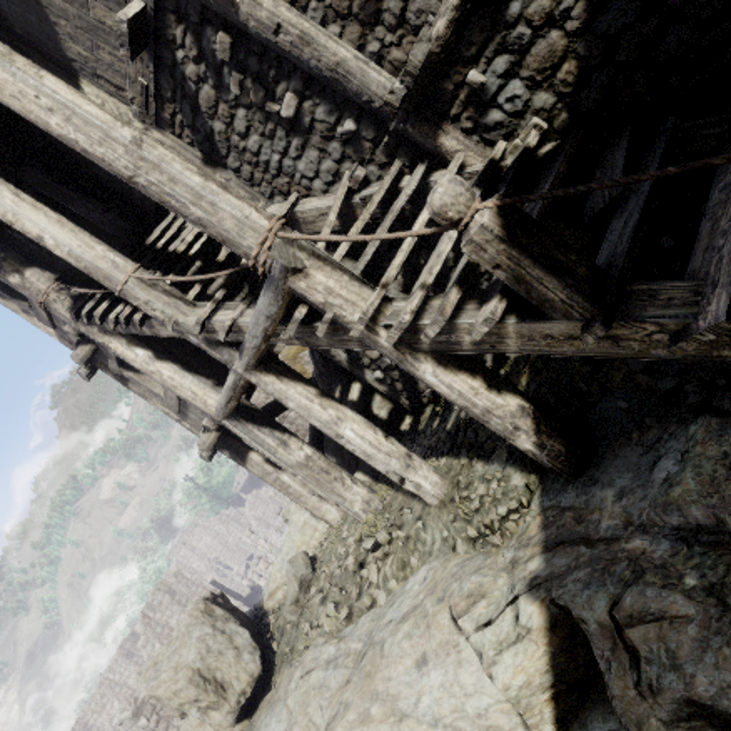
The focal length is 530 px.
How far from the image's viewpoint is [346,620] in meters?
7.57

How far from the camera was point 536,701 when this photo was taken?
4.20 meters

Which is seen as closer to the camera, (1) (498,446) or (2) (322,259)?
(2) (322,259)

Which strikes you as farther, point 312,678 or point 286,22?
point 312,678

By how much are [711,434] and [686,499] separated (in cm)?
46

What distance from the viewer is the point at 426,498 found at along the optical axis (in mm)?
6779

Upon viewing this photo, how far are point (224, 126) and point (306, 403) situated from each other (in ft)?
11.8

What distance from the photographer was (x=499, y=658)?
14.3 ft

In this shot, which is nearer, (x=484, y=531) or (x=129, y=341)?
(x=484, y=531)

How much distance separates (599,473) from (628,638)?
1398 mm

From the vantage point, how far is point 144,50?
20.0 ft

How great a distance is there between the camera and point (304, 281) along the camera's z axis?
4.36 metres

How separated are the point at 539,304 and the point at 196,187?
9.18 feet

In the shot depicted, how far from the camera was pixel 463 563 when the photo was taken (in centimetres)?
574

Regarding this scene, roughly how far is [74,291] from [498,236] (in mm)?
6776

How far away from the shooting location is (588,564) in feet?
13.3

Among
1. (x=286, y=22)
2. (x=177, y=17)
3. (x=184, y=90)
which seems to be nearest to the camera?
(x=286, y=22)

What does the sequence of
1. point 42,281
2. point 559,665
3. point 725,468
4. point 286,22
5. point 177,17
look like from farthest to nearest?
point 42,281 > point 177,17 > point 286,22 > point 559,665 > point 725,468

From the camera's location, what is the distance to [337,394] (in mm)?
11013

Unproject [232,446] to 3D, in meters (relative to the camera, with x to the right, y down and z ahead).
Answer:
(-2.67, 1.61, 10.46)

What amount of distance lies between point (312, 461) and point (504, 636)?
4616 millimetres

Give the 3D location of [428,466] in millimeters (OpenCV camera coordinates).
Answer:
(761, 1272, 6787)

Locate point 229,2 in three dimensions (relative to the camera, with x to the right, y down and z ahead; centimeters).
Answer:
(-133, -351, 510)
